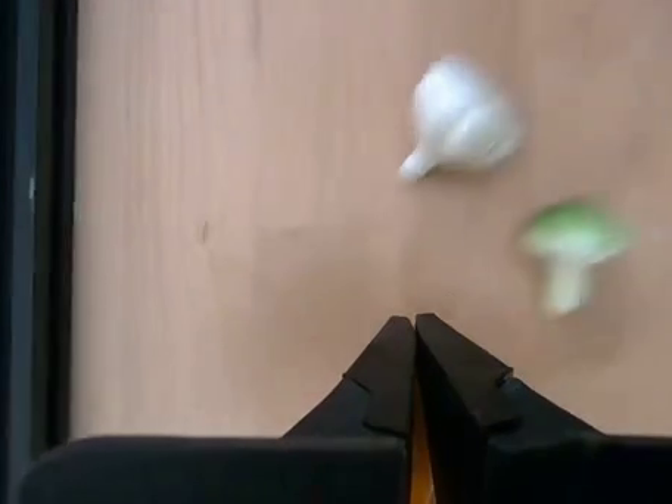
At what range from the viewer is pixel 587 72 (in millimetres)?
164

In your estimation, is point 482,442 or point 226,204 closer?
point 482,442

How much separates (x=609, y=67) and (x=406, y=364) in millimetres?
149

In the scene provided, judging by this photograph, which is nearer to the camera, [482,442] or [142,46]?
[482,442]

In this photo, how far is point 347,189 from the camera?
168 mm

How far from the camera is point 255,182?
6.69 inches

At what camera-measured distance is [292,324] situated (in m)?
0.166

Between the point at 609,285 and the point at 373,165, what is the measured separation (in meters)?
0.093

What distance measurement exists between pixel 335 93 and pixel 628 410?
151 mm

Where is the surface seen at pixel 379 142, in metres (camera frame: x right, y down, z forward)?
(0.016, -0.039, 0.168)

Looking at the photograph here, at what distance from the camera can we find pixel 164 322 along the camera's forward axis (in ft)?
0.555

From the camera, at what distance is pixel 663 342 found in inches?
6.18

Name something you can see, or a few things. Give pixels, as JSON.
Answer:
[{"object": "thin orange strip", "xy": [420, 451]}]

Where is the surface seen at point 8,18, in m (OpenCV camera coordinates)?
(-0.105, -0.075, 0.163)

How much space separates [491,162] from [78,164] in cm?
14.3

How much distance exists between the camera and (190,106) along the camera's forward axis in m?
0.173

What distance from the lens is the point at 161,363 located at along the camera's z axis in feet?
0.552

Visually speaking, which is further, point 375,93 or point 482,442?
point 375,93
